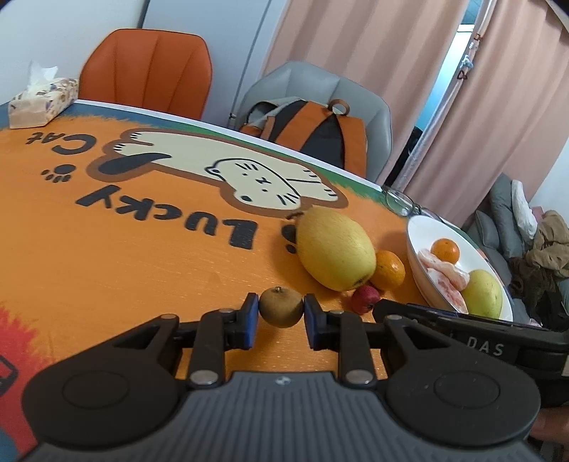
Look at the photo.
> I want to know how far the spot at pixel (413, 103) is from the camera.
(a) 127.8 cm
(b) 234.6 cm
a
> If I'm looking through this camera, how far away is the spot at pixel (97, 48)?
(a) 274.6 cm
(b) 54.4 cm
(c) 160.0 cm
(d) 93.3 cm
b
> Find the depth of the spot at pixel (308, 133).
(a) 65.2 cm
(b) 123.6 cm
a
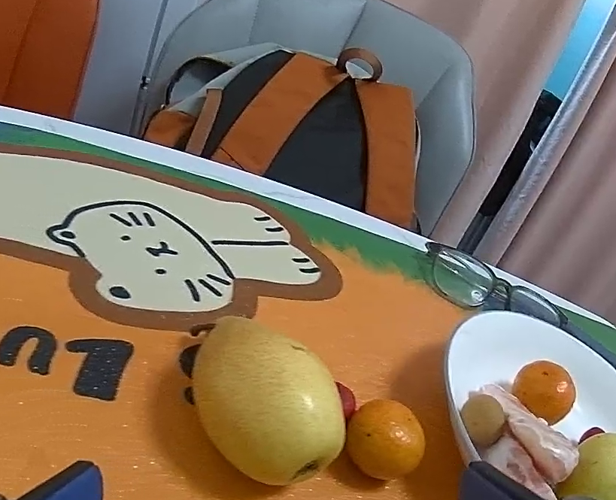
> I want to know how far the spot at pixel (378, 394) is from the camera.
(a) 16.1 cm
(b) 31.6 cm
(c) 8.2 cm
b
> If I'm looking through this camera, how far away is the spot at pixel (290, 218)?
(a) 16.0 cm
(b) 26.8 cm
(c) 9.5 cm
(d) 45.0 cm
d
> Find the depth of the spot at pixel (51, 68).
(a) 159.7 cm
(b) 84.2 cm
b
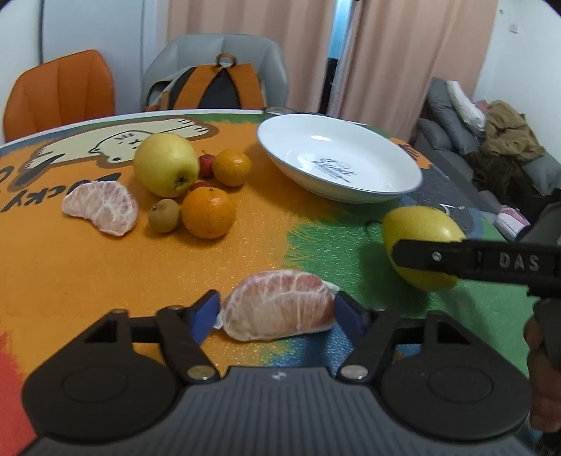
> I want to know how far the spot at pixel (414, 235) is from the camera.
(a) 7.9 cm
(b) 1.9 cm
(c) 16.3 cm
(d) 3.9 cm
c
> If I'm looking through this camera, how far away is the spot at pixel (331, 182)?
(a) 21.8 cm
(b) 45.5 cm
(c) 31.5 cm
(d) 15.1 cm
a
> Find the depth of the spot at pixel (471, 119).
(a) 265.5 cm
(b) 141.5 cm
b
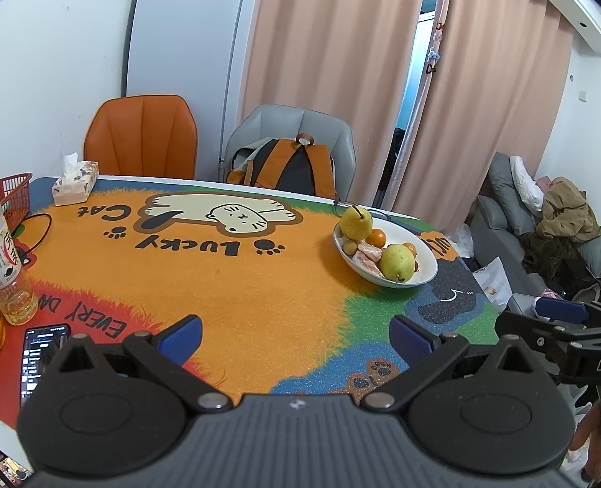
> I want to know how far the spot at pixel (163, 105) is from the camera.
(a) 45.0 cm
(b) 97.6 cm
b
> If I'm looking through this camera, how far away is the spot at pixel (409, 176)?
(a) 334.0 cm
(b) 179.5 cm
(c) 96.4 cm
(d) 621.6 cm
b
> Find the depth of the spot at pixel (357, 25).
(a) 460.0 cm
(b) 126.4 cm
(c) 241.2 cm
b
